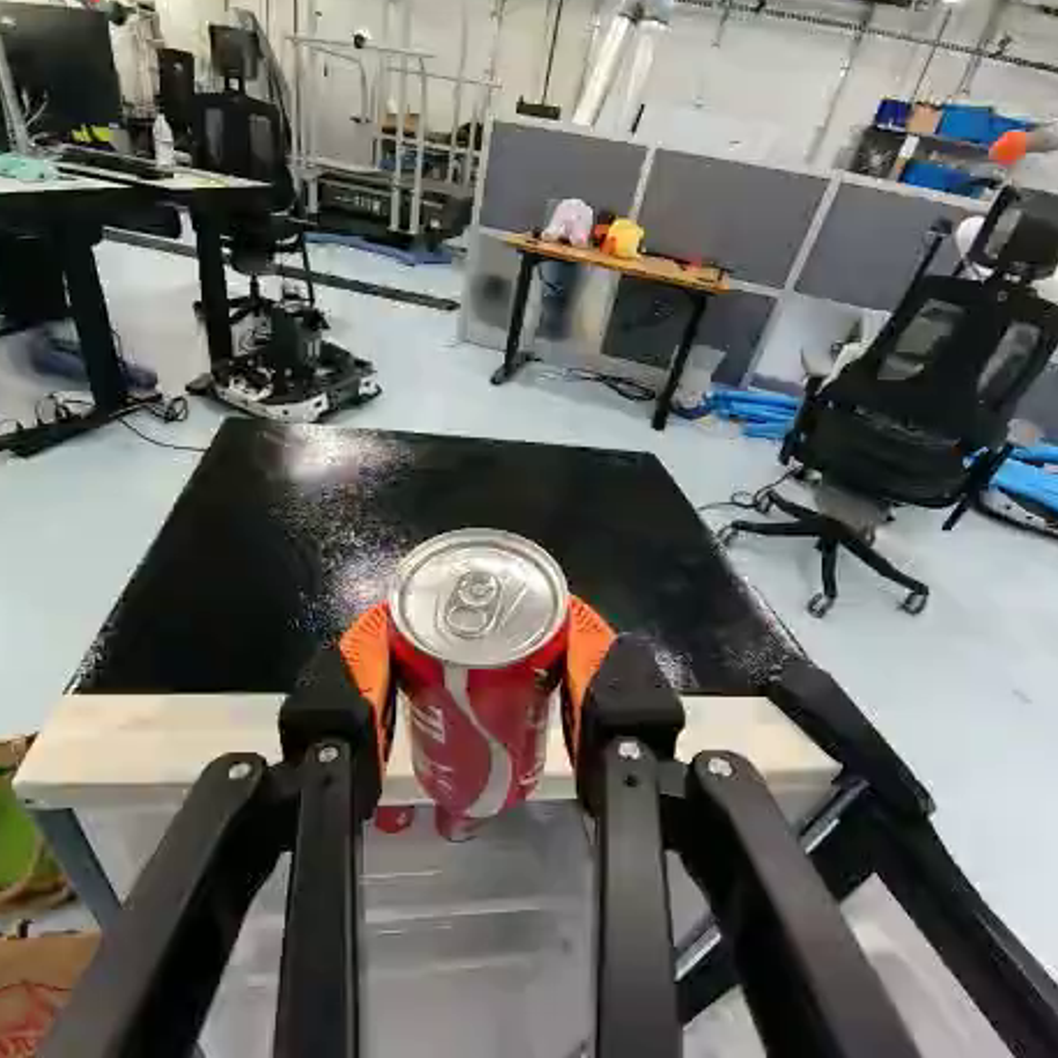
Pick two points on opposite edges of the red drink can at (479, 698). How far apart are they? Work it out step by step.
Physical size ≈ 11.1 cm
Edge pixels: (479, 531), (479, 818)
Size in pixels = 818 - 531 = 287 px
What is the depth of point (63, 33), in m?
1.640
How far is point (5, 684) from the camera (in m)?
1.154
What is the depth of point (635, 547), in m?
0.476
